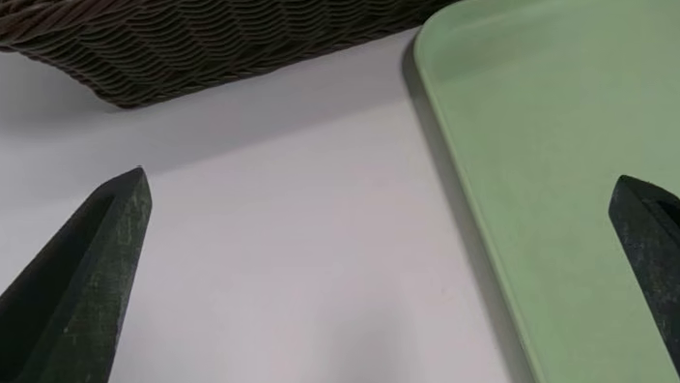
The surface at column 639, row 41 sits 12 inches from the camera.
The straight-line distance between the surface at column 531, row 226 and the surface at column 260, row 76 is 7 inches.
Checking the surface at column 273, row 369 against the surface at column 473, row 157, the one with less depth is the surface at column 273, row 369.
The distance of the surface at column 47, row 41 from the surface at column 639, row 41 is about 11 inches.
From the surface at column 273, row 369 to the surface at column 473, row 157 it is 5 inches.
Measured from the camera, the closer of the surface at column 260, row 76 and the surface at column 47, row 41 is the surface at column 47, row 41.
The distance between the lens and the surface at column 531, row 226 is 11 inches.
